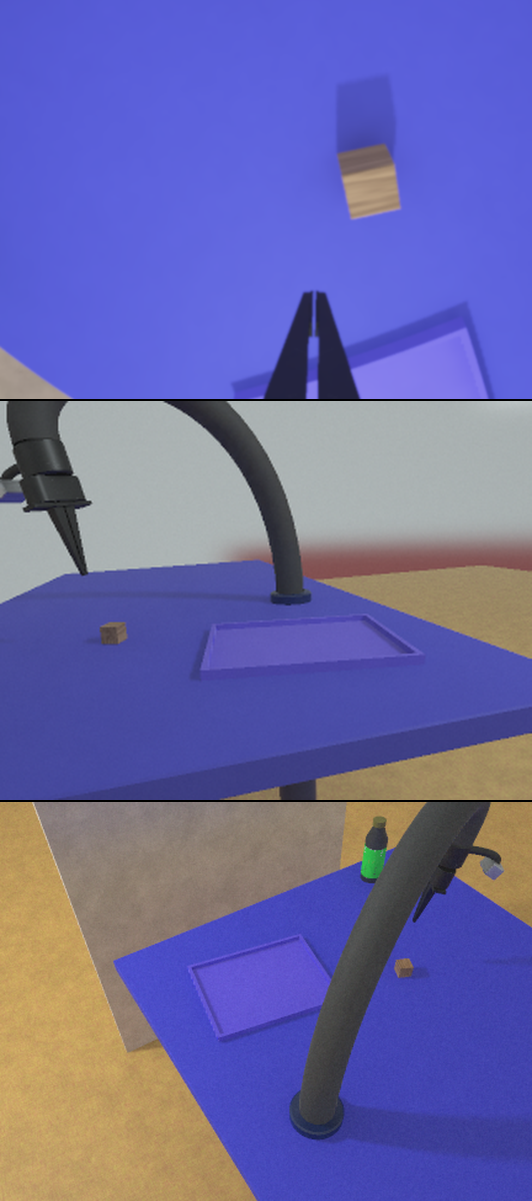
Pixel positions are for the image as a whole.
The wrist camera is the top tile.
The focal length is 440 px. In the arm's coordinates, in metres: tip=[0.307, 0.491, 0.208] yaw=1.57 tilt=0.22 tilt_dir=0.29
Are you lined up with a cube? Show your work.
Cube: at (369, 181)
Where the gripper would land: (304, 160)
Gap right in the picture ~ 0.032 m
Gap up in the picture ~ 0.001 m
Picture right, in the arm's axes = (cos(yaw), sin(yaw)) = (cos(1.57), sin(1.57)) = (0.001, 1.000)
Picture up, in the arm's axes = (-sin(yaw), cos(yaw)) = (-1.000, 0.001)
Move = gap right * picture right + gap up * picture up = 0.032 * (0.001, 1.000) + 0.001 * (-1.000, 0.001) = (-0.001, 0.032) m
Goal = tip + move = (0.307, 0.491) + (-0.001, 0.032) = (0.306, 0.523) m
Distance to move = sqrt((-0.001)**2 + 0.032**2) = 0.032 m
Lined up (within 0.02 m)? 0.032 >= 0.02, so no
